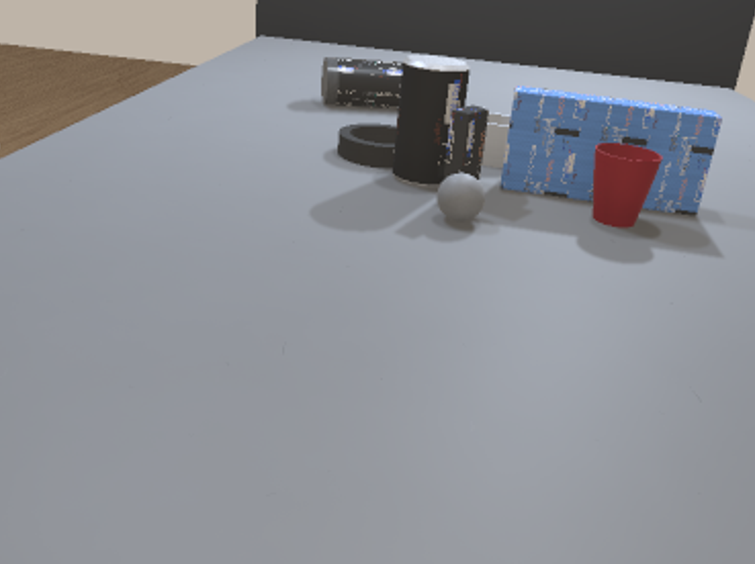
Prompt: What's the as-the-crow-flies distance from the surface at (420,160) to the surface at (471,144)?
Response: 6.1 cm.

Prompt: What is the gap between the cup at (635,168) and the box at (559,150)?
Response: 1.8 cm.

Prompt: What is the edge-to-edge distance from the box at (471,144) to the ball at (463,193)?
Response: 1.9 cm.

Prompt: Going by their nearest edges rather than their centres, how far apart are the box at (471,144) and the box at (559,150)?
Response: 4.3 cm.

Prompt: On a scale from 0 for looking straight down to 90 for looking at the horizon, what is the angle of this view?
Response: 64 degrees.

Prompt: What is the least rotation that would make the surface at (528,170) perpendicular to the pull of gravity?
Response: 90 degrees.

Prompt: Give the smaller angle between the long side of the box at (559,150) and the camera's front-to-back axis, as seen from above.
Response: 82 degrees.

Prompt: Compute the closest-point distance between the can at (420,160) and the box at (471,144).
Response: 1.5 cm.

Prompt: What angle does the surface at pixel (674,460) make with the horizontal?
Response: 0 degrees.

